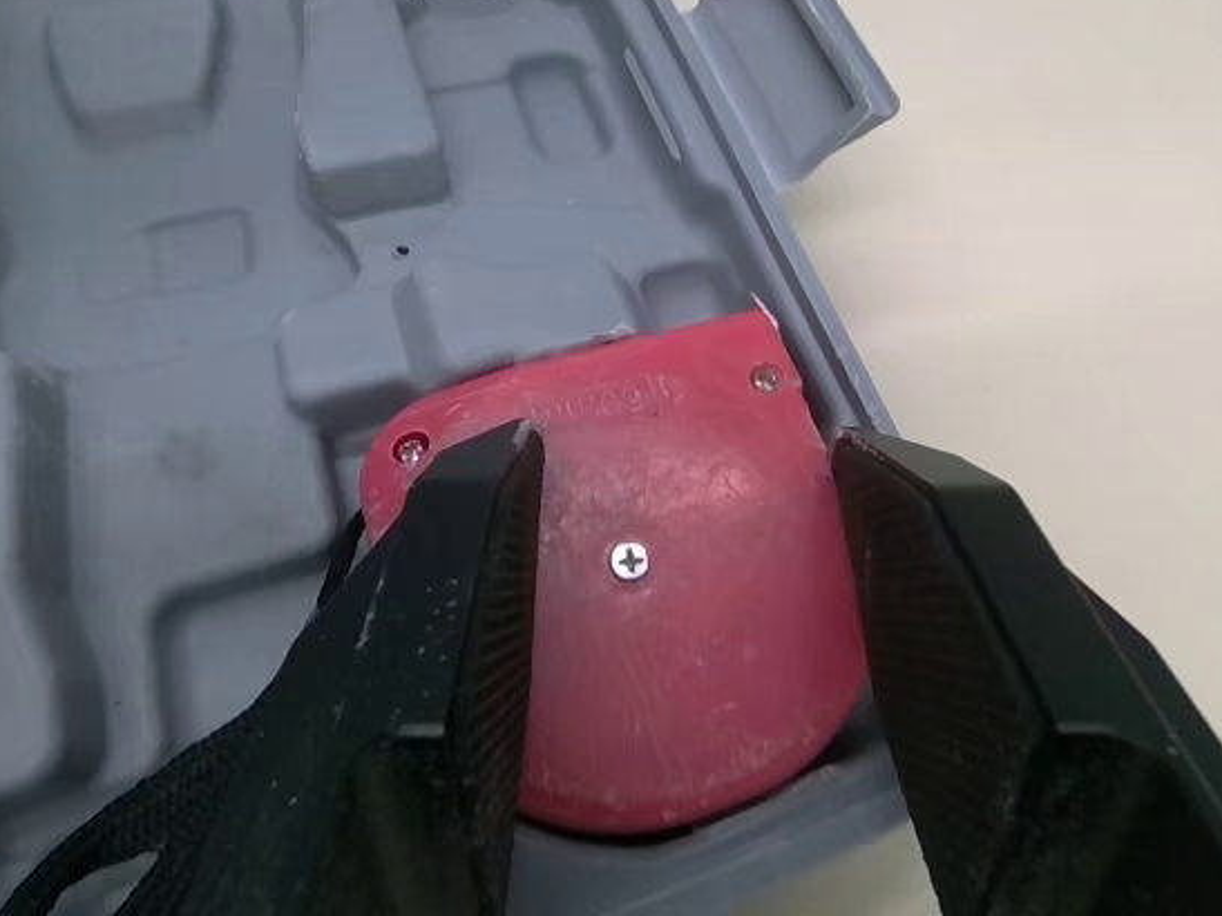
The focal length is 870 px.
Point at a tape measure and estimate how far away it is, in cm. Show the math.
Location: (657, 517)
Opposite edges: (552, 362), (710, 813)
Span in pixels = √((710 - 552)² + (813 - 362)²) = 478 px
True span ≈ 5.5 cm
Depth = focal length · true span / span in pixels = 870 · 5.5 / 478 = 10.0 cm
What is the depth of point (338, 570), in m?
0.11
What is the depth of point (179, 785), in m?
0.09
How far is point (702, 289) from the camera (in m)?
0.14
